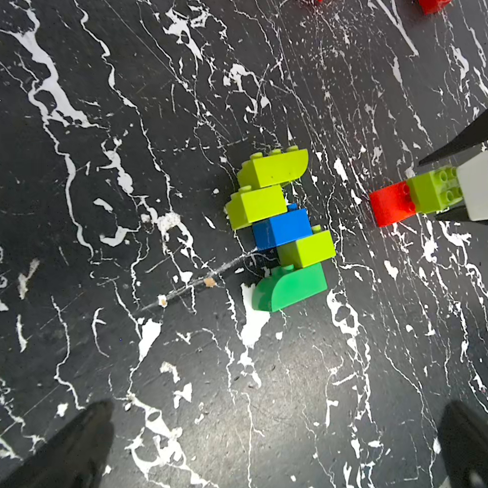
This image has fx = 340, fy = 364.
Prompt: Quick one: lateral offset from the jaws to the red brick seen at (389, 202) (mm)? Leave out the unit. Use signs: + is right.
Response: +99

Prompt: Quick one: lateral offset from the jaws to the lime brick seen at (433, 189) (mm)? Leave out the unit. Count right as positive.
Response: +126

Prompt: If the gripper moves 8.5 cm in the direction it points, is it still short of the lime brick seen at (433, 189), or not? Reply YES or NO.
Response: YES

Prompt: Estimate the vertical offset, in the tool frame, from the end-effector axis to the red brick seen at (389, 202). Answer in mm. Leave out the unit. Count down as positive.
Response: +29

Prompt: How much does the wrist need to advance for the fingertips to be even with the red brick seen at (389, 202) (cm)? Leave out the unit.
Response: 21.8

